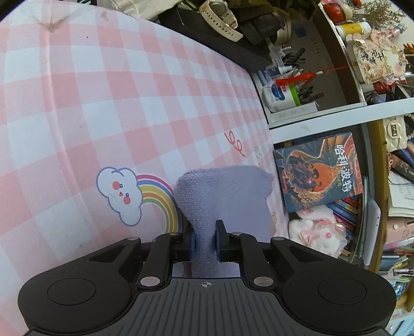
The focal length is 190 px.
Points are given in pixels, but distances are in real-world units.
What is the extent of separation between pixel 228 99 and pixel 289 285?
0.279m

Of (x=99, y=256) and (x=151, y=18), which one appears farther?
(x=151, y=18)

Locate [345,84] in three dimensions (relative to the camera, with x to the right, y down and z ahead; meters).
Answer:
(0.471, -0.323, 0.479)

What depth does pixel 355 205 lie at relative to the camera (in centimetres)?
49.2

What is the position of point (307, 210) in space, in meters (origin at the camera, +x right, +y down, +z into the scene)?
(0.269, 0.087, 0.466)

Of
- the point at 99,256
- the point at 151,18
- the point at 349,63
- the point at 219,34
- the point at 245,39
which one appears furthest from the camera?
the point at 349,63

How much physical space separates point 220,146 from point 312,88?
0.576 metres

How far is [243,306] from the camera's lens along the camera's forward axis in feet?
0.156

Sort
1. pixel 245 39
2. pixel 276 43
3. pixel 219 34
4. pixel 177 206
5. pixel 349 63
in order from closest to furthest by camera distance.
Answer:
pixel 177 206 → pixel 219 34 → pixel 245 39 → pixel 349 63 → pixel 276 43

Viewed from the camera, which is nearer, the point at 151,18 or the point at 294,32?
the point at 151,18

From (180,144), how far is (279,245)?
4.67 inches

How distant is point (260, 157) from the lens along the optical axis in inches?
14.30

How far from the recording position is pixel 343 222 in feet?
1.703

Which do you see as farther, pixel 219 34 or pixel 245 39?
pixel 245 39

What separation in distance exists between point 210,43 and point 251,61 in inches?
6.77

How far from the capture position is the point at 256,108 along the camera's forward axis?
0.417m

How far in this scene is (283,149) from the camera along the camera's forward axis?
0.453 m

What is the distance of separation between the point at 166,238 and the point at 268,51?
53.2 centimetres

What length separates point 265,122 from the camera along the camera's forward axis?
455 millimetres

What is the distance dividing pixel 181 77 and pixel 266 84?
0.418 metres

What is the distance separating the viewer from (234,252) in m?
0.094

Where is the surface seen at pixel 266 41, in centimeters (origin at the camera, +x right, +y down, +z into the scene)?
(17.0, -39.5, 43.7)

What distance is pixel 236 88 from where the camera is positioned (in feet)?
1.083
